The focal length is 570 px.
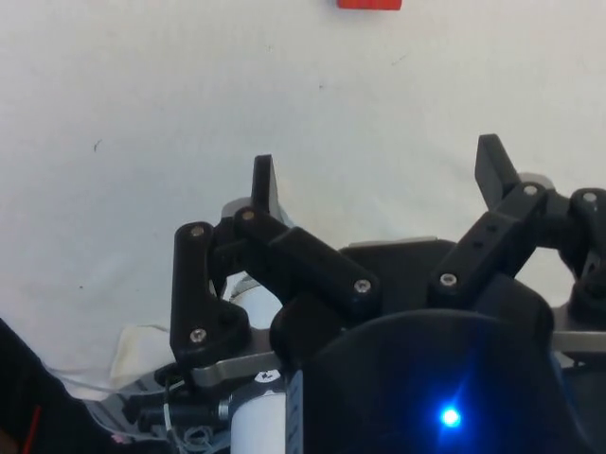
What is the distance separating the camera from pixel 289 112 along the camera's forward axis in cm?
55.3

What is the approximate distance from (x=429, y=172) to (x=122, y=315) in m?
0.427

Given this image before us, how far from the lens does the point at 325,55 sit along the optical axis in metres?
0.516

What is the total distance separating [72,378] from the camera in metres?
0.830

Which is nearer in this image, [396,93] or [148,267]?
[396,93]

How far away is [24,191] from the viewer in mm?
602

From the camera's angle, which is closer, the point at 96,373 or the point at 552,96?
the point at 552,96

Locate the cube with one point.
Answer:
(369,4)

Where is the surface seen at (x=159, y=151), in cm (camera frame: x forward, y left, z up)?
(57.6, 14.5, 8.5)

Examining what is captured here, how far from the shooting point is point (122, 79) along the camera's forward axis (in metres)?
0.522

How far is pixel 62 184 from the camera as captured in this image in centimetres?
59.9

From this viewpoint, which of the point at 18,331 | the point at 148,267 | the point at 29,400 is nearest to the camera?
the point at 148,267

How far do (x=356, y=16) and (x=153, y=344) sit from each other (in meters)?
0.500

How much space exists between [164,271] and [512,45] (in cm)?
45.1

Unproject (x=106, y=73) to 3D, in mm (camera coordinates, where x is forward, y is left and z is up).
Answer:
(516, 176, 146)

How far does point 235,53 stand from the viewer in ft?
1.673

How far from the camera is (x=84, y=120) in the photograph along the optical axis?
1.800 ft

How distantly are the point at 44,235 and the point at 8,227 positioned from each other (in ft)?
0.124
